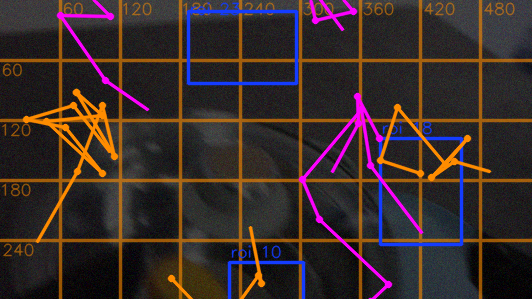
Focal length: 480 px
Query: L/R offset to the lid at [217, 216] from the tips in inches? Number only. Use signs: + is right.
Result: -2.2
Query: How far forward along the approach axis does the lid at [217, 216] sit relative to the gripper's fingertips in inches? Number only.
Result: 5.8
